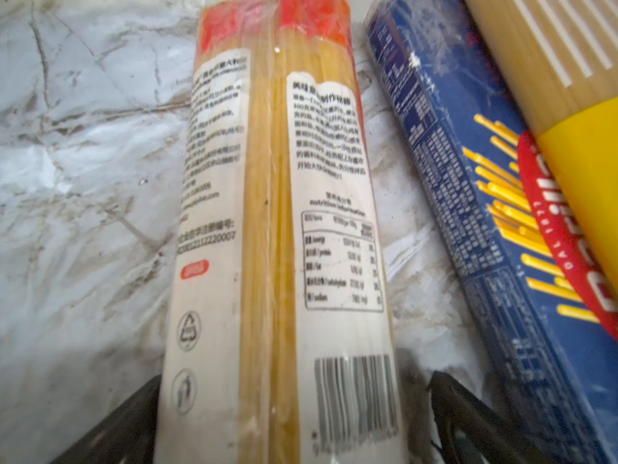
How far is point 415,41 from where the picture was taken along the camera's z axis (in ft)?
0.410

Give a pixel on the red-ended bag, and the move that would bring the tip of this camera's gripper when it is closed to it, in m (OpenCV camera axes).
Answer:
[276, 202], offset (-0.007, -0.064, -0.008)

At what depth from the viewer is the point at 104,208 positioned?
0.383 ft

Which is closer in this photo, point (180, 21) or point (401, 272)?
point (401, 272)

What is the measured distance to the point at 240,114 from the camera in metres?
0.099

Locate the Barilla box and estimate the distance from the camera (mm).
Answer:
[477, 261], 97 mm

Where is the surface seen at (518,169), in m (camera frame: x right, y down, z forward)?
(0.080, -0.022, 0.103)

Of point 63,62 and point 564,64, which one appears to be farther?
point 63,62

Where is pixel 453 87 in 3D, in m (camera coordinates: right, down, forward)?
(0.061, -0.057, 0.115)

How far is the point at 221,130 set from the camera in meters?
0.098

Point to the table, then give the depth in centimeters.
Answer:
(37, 202), 11.6 centimeters

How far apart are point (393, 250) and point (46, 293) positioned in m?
0.146

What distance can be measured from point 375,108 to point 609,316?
0.123 metres

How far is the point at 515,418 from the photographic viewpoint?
0.093 metres

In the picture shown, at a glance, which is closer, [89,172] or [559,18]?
[559,18]

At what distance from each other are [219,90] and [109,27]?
119 millimetres

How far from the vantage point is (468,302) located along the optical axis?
10.8 centimetres

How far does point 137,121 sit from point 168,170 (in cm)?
3.5

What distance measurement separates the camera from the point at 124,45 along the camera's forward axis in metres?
0.154

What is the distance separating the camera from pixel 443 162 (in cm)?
11.0
